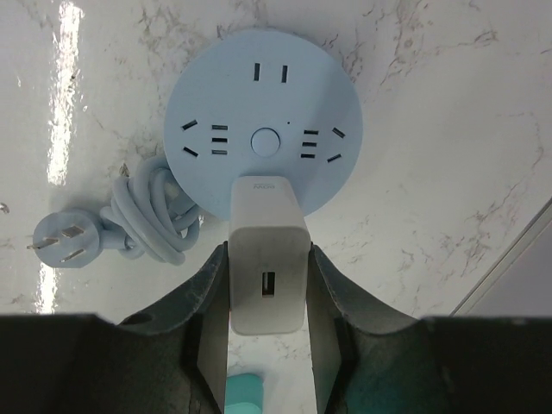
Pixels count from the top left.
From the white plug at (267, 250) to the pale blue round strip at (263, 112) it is 70 mm.
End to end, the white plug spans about 76 mm.
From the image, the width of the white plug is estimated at 31 mm.
